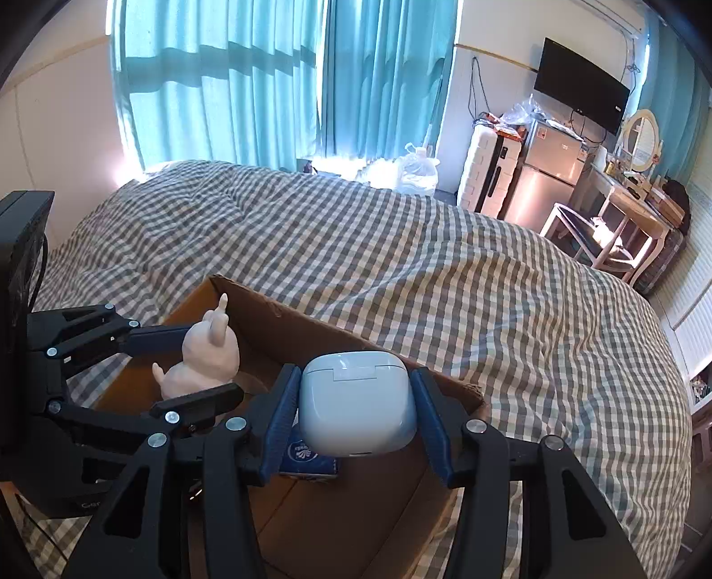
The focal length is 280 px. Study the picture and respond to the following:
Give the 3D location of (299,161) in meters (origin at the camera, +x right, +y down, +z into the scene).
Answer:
(-0.397, -0.904, 1.785)

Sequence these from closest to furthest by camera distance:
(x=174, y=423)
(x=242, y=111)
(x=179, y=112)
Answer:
(x=174, y=423) → (x=179, y=112) → (x=242, y=111)

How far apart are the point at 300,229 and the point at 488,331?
287 mm

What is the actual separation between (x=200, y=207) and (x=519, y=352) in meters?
0.538

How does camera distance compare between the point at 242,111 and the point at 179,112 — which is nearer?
the point at 179,112

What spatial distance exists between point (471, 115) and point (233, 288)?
2021 mm

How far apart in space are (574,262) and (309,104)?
1950 millimetres

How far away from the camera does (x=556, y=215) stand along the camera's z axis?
44.81 inches

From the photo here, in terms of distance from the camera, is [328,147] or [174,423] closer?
[174,423]

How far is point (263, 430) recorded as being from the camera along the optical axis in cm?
7.1

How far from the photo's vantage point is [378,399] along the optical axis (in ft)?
0.319

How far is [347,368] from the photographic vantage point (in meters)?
0.109

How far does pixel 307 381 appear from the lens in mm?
107

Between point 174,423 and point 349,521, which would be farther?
point 349,521

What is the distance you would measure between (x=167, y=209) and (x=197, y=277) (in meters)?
0.179

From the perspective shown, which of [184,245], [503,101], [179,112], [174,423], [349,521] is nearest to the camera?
[174,423]

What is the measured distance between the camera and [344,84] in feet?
5.486

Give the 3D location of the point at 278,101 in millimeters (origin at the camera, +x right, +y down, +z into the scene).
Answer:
(-449, -1095, 1299)

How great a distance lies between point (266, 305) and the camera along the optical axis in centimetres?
18.4

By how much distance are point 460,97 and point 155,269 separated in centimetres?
201.2

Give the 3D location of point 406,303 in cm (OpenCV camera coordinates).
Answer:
(5.8, 1.6, 31.1)

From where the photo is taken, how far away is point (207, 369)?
5.28 inches

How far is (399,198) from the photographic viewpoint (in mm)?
464
